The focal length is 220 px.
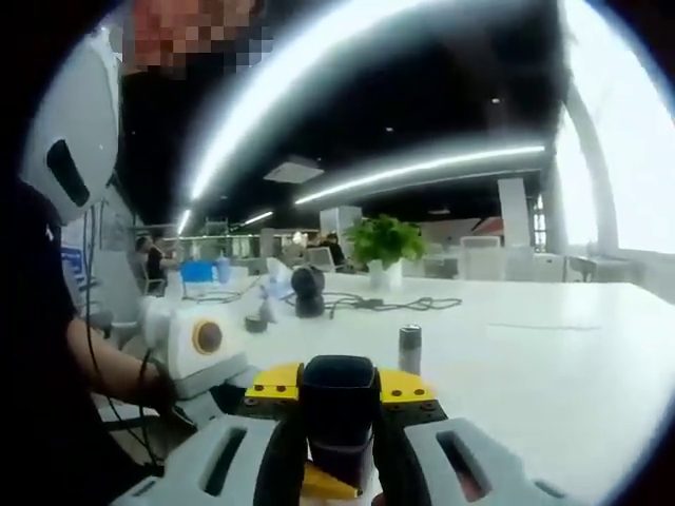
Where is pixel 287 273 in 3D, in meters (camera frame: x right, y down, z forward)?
(-0.228, 0.051, 0.816)

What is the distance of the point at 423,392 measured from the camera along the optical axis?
75mm

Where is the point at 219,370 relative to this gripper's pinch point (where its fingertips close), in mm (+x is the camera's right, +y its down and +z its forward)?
(-114, 33, 14)

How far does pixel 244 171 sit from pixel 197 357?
4243 millimetres

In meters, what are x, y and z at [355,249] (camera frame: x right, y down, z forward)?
(0.030, -0.043, 0.892)

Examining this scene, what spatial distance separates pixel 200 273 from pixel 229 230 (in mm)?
4340

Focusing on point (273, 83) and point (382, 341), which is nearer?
point (382, 341)

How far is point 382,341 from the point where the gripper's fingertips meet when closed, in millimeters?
302

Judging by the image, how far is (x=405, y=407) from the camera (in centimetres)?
6.6

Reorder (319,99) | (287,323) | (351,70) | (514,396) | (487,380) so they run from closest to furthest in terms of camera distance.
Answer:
1. (514,396)
2. (487,380)
3. (287,323)
4. (351,70)
5. (319,99)

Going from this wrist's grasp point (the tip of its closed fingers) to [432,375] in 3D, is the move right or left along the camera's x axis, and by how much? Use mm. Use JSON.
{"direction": "right", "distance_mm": 107}

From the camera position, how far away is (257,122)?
228.5 cm

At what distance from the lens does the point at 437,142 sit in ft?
9.622

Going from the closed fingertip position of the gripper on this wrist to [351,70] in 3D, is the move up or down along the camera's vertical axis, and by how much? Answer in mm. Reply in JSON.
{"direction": "up", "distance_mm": 1907}

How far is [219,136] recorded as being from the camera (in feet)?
7.697

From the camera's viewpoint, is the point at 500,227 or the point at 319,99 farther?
the point at 500,227

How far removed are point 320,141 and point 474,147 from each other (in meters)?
2.473

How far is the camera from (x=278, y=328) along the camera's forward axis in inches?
19.32

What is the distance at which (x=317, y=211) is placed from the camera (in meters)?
5.113

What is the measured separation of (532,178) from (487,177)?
1.155m

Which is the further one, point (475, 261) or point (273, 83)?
point (273, 83)

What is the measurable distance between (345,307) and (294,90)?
2346 millimetres

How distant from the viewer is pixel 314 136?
2.818 m

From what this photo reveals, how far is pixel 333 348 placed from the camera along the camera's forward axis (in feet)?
1.270

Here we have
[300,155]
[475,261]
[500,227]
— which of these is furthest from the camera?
[500,227]

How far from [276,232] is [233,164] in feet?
7.151

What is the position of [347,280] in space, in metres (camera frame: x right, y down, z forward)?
(-0.004, 0.111, 1.176)
